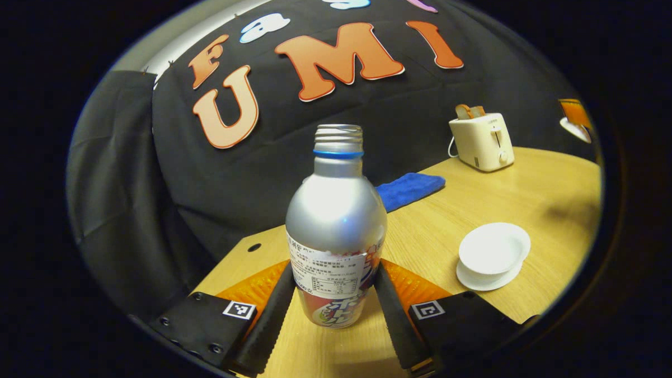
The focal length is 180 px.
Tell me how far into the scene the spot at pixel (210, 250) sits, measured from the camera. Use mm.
~590 mm
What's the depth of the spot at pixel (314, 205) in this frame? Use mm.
~87 mm
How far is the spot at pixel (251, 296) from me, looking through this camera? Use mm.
~78 mm
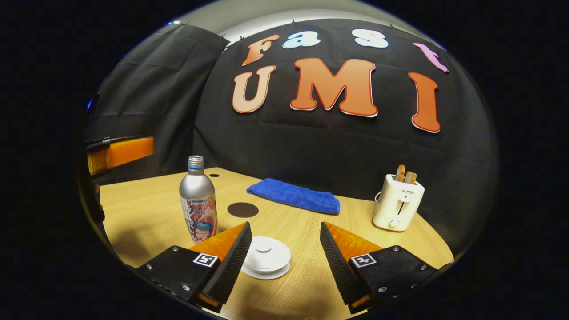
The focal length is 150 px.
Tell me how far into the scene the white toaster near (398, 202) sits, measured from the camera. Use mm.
~269 mm
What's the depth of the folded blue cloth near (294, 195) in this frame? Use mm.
~513 mm
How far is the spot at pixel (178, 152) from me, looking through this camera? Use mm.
~796 mm
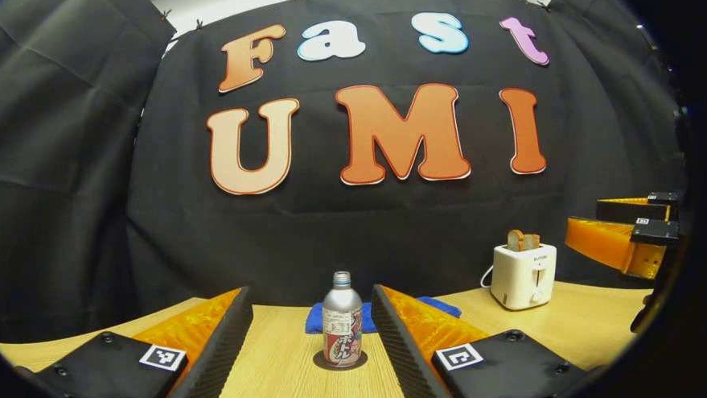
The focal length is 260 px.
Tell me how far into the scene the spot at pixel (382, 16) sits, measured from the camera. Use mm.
~756 mm
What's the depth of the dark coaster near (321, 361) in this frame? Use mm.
~339 mm
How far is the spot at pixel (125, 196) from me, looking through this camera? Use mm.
~568 mm
